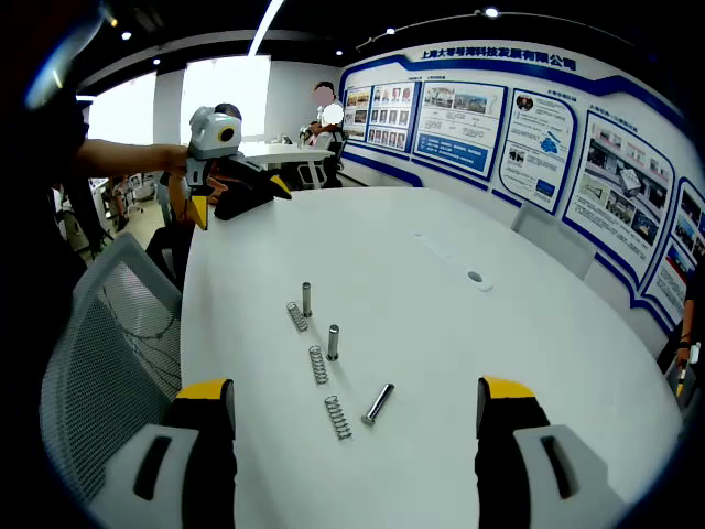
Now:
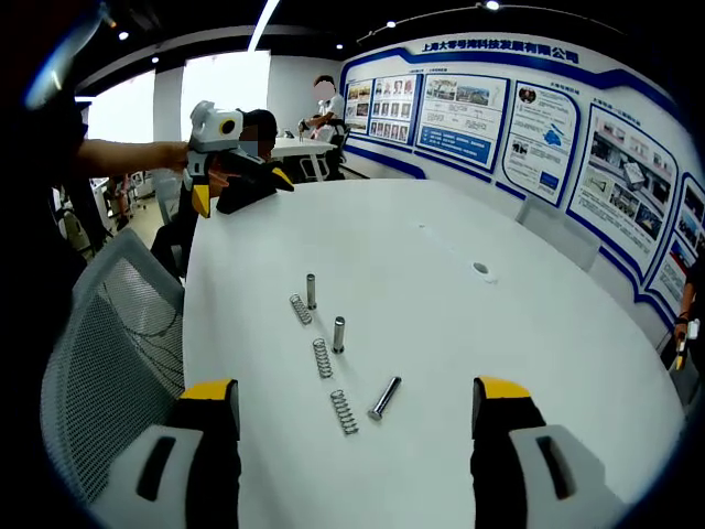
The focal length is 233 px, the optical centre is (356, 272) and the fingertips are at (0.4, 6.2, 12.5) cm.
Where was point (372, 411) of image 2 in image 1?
[366, 417]
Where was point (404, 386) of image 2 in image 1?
[397, 392]
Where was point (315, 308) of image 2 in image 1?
[311, 315]
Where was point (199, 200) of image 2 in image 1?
[197, 211]
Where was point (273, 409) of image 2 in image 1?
[269, 413]
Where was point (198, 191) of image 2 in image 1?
[196, 202]
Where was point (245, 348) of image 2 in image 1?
[242, 353]
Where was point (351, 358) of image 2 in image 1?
[345, 365]
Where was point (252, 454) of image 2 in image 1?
[249, 458]
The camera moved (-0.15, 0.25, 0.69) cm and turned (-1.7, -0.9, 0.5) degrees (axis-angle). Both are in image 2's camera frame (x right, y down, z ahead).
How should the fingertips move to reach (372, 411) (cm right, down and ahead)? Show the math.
In image 1: (366, 417)
Lens distortion: too large to triangulate
Depth ~ 21.9 cm
Right of the camera ~ 1.8 cm
Down from the camera ~ 14.9 cm
From the fingertips = (right, down, depth) - fingertips = (1.8, 14.9, 21.9) - (0.4, 6.2, 12.5) = (1.4, 8.7, 9.4) cm
Between the fingers? no
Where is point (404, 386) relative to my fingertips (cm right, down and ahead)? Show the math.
In image 1: (397, 392)
Lens distortion: too large to triangulate
Depth ~ 25.4 cm
Right of the camera ~ 5.8 cm
Down from the camera ~ 13.7 cm
From the fingertips = (right, down, depth) - fingertips = (5.8, 13.7, 25.4) - (0.4, 6.2, 12.5) = (5.4, 7.5, 12.9) cm
Between the fingers? no
